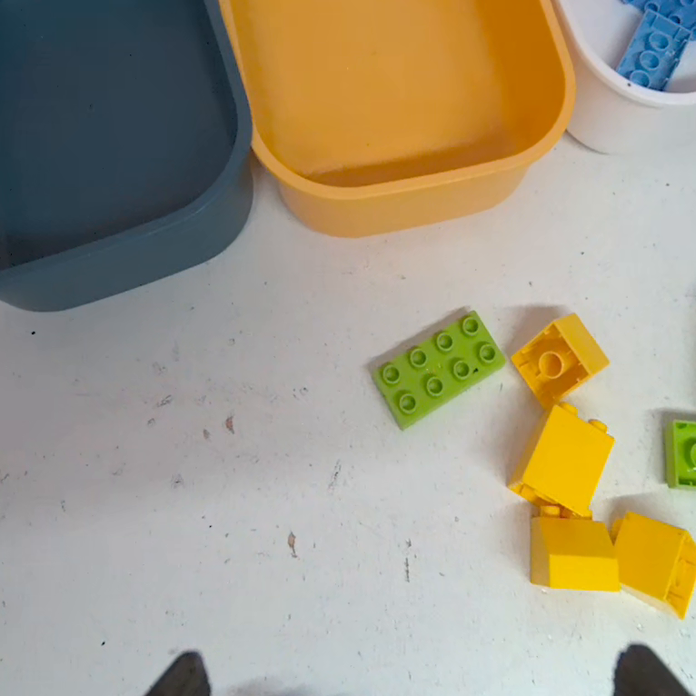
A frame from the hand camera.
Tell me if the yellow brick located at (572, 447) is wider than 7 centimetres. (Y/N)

N

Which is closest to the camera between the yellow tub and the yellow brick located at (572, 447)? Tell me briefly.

That would be the yellow brick.

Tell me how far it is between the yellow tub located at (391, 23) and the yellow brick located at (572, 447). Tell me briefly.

I'd say 26.5 centimetres.

